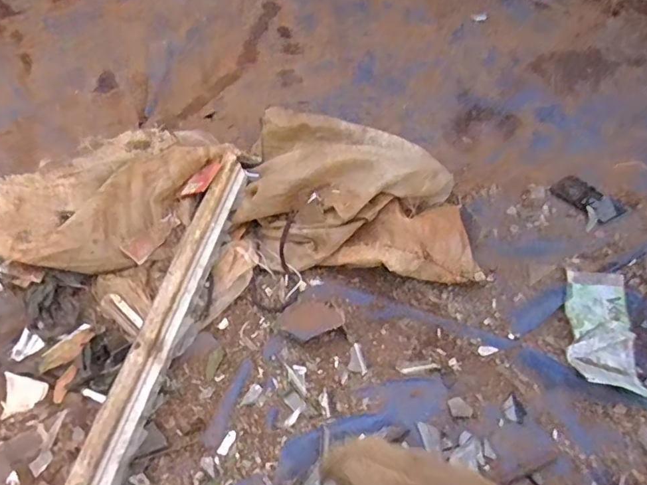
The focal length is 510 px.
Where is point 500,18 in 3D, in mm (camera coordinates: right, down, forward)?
(382, -483, 1108)

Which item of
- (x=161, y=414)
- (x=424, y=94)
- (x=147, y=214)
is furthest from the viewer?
(x=424, y=94)

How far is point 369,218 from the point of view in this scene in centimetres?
67.1

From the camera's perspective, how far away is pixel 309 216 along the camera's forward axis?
27.24 inches

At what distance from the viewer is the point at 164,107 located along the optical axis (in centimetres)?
100.2

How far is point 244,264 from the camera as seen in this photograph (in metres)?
0.71

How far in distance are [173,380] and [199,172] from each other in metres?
0.33

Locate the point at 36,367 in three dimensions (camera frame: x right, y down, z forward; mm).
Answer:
(-364, 159, 633)

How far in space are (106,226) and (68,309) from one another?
126 mm

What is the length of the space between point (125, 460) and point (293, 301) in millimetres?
270

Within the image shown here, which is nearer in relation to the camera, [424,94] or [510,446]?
[510,446]

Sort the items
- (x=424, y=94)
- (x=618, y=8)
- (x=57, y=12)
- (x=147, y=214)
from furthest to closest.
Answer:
(x=57, y=12) → (x=618, y=8) → (x=424, y=94) → (x=147, y=214)

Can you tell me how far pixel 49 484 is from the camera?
565mm

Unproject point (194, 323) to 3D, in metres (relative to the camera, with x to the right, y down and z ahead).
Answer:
(-0.168, 0.106, 0.654)

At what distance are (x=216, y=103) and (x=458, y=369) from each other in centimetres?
66.5

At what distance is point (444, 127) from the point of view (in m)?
0.90

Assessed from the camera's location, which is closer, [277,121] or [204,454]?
[204,454]

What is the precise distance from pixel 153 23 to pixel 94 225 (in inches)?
26.77

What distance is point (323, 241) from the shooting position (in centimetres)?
67.4

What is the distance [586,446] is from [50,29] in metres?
1.36

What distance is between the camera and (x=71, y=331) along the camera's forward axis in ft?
2.20

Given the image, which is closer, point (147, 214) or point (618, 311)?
point (618, 311)

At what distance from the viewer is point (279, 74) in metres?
1.02
